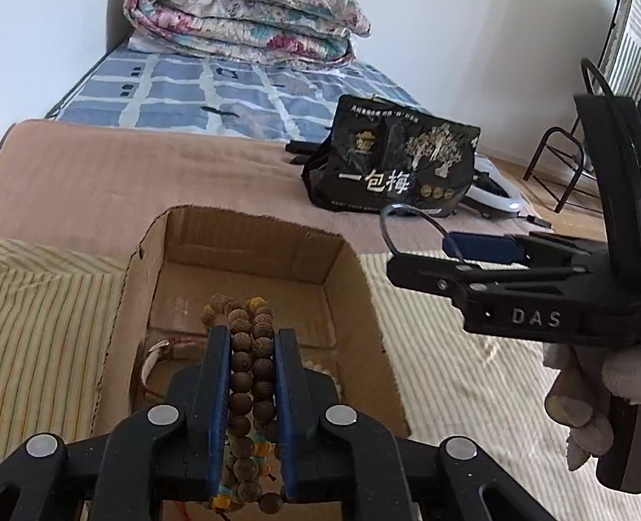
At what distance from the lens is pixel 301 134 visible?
694 mm

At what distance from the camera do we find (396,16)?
59.03 inches

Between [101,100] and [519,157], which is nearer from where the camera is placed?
[101,100]

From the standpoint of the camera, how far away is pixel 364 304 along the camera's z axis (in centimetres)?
30.3

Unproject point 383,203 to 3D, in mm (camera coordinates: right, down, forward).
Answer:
(86, -75, 522)

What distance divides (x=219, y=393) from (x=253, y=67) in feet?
3.662

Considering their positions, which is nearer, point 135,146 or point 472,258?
point 472,258

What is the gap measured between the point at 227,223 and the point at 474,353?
0.276 m

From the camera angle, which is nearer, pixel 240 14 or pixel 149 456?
pixel 149 456

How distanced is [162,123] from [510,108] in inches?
81.00

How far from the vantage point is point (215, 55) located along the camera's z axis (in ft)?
3.277

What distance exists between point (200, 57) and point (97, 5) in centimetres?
35.0

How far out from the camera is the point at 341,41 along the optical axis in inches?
43.13

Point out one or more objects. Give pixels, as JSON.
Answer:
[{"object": "wooden bead strand", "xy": [248, 380]}]

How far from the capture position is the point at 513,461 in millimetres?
289

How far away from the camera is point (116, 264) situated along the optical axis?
0.316 meters

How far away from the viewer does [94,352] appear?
246 mm

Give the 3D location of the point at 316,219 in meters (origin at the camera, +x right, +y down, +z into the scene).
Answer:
(-0.004, -0.049, 0.478)
